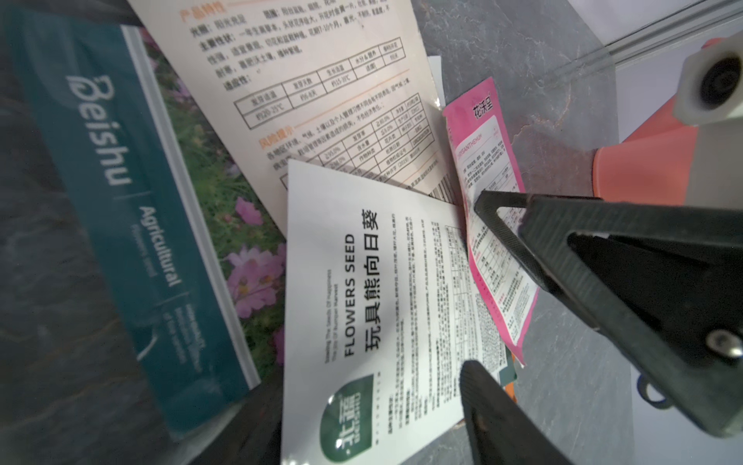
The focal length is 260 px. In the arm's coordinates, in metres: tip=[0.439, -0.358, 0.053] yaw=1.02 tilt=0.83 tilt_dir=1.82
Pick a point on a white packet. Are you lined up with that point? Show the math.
White packet: at (382, 281)
Spot straight below the gripper: (358, 367)
Offset right in the image ≈ 0.014 m
Offset up in the image ≈ 0.030 m
Image right, in the arm's axes = (cos(yaw), sin(yaw)) = (cos(1.02), sin(1.02)) = (0.523, 0.852)
Image up, in the arm's axes = (-sin(yaw), cos(yaw)) = (-0.852, 0.523)
Move = offset right × image right + offset up × image up = 0.014 × (0.523, 0.852) + 0.030 × (-0.852, 0.523) = (-0.018, 0.028) m
Goal = tip + move = (0.439, -0.358) + (-0.018, 0.028) = (0.421, -0.330) m
Distance to move = √((-0.018)² + 0.028²) = 0.033 m
Lined up (within 0.02 m)? 0.033 ≥ 0.02, so no
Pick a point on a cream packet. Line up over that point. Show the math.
Cream packet: at (320, 88)
Spot straight below the gripper: (358, 367)
Offset right in the image ≈ -0.016 m
Offset up in the image ≈ 0.106 m
Image right, in the arm's axes = (cos(yaw), sin(yaw)) = (cos(1.02), sin(1.02)) = (0.523, 0.852)
Image up, in the arm's axes = (-sin(yaw), cos(yaw)) = (-0.852, 0.523)
Move = offset right × image right + offset up × image up = -0.016 × (0.523, 0.852) + 0.106 × (-0.852, 0.523) = (-0.099, 0.042) m
Goal = tip + move = (0.439, -0.358) + (-0.099, 0.042) = (0.340, -0.316) m
Distance to move = √((-0.099)² + 0.042²) = 0.108 m
Lined up before moving (within 0.02 m)? 0.108 ≥ 0.02, so no
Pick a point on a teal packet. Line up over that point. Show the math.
Teal packet: at (133, 222)
Spot straight below the gripper: (358, 367)
Offset right in the image ≈ -0.071 m
Offset up in the image ≈ 0.050 m
Image right, in the arm's axes = (cos(yaw), sin(yaw)) = (cos(1.02), sin(1.02)) = (0.523, 0.852)
Image up, in the arm's axes = (-sin(yaw), cos(yaw)) = (-0.852, 0.523)
Move = offset right × image right + offset up × image up = -0.071 × (0.523, 0.852) + 0.050 × (-0.852, 0.523) = (-0.080, -0.034) m
Goal = tip + move = (0.439, -0.358) + (-0.080, -0.034) = (0.359, -0.392) m
Distance to move = √((-0.080)² + (-0.034)²) = 0.087 m
Lined up before moving (within 0.02 m)? 0.087 ≥ 0.02, so no
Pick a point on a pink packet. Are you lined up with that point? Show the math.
Pink packet: at (479, 121)
Spot straight below the gripper: (358, 367)
Offset right in the image ≈ 0.108 m
Offset up in the image ≈ 0.130 m
Image right, in the arm's axes = (cos(yaw), sin(yaw)) = (cos(1.02), sin(1.02)) = (0.523, 0.852)
Image up, in the arm's axes = (-sin(yaw), cos(yaw)) = (-0.852, 0.523)
Move = offset right × image right + offset up × image up = 0.108 × (0.523, 0.852) + 0.130 × (-0.852, 0.523) = (-0.054, 0.160) m
Goal = tip + move = (0.439, -0.358) + (-0.054, 0.160) = (0.385, -0.198) m
Distance to move = √((-0.054)² + 0.160²) = 0.169 m
Lined up (within 0.02 m)? 0.169 ≥ 0.02, so no
